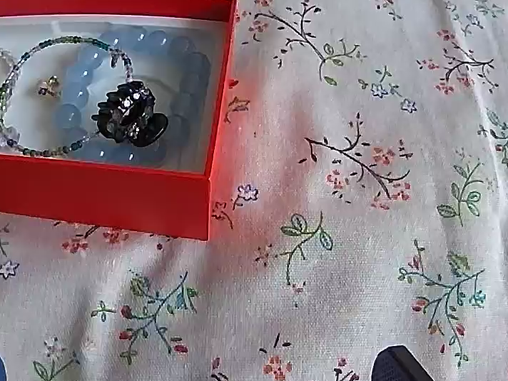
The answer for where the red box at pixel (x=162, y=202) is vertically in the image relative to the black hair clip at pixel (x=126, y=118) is down.
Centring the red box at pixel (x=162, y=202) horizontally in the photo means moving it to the right.
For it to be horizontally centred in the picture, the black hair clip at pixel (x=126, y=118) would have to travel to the right.
